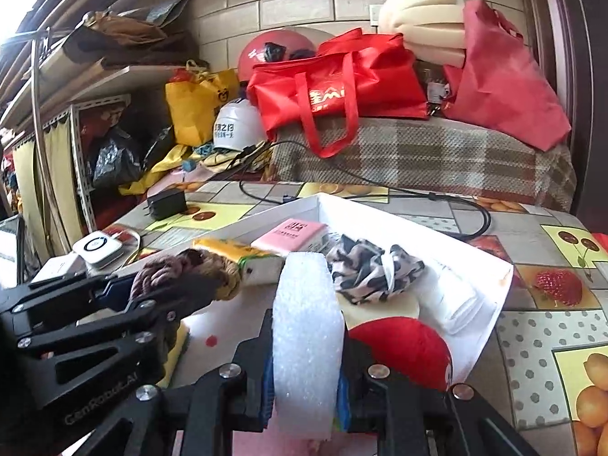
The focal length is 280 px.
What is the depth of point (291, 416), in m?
0.080
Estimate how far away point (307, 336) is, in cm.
8.5
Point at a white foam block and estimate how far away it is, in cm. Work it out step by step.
Location: (305, 324)
Edge pixels: (272, 346), (342, 346)
Size in pixels = 342 − 272 = 70 px
Physical size ≈ 2.2 cm
Distance from the camera = focal length × physical size ÷ size in pixels = 280 × 2.2 ÷ 70 = 8.8 cm
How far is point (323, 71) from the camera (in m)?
0.526
